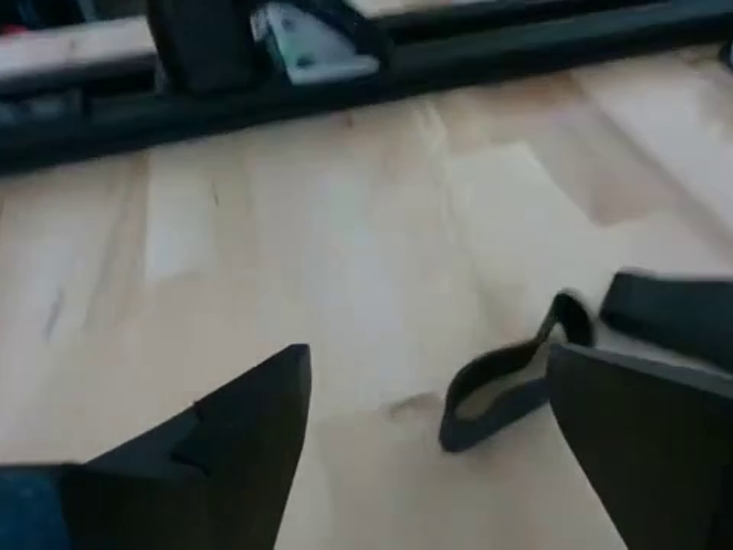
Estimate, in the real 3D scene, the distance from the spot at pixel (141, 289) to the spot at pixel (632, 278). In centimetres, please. 17.6 cm
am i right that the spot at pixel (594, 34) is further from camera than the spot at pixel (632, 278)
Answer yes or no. yes
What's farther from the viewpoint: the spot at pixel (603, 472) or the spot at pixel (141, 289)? the spot at pixel (141, 289)
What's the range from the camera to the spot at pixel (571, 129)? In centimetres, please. 24.3 cm
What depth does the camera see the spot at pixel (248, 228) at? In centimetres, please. 20.8 cm
